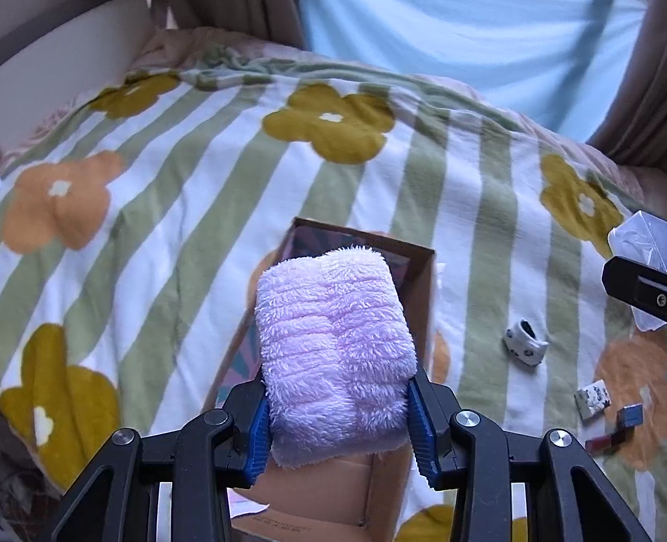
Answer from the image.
Q1. how far away is the point at (x=591, y=348) from the camera in this shot
[centimeters] Roughly is fine. Digits only.
A1. 38

Q2. how far away is the point at (x=562, y=158) from the camera in this shot
[centimeters] Roughly is fine. Digits only.
A2. 56

Q3. how far away is the point at (x=312, y=348) from the camera in this shot
[centimeters] Roughly is fine. Digits only.
A3. 10

